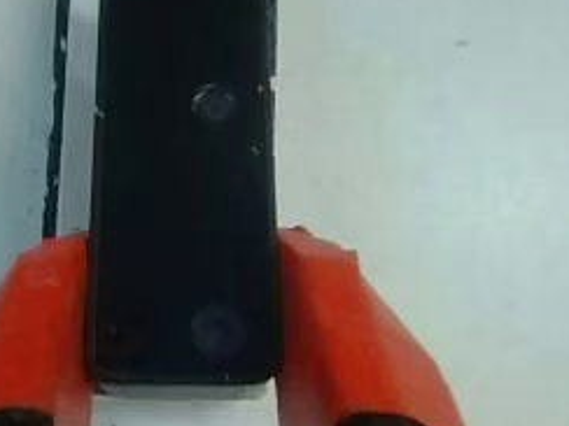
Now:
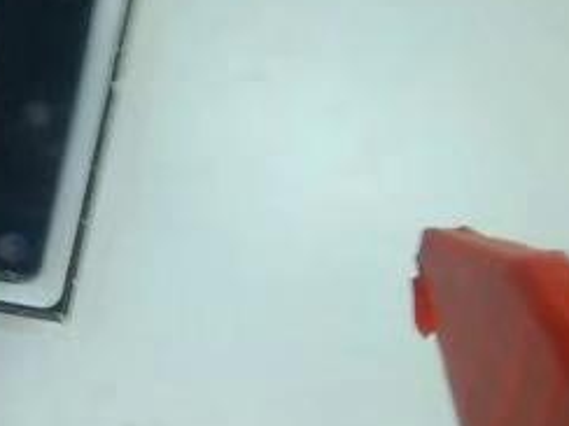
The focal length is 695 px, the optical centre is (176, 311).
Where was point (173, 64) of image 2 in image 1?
[333, 61]
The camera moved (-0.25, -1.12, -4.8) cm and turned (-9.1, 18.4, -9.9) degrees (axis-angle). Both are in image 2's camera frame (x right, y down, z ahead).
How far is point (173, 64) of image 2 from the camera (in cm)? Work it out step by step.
Same point in image 1: (333, 61)
Lens distortion: small
Corrected for the turn = (333, 61) rotated by (9.1, -18.4, 9.9) degrees = (163, -49)
Disparity in y = -49 - 64 = -113 px
Pixels from centre = -49 - 311 = -360 px
Depth = (focal length * move down - pixels from centre * move ahead) / disparity = (695 * (-1.12) - (-360) * (-4.8)) / (-113) = (-778.4 - 1728) / (-113) = -2506.4 / (-113) = 22.2 cm
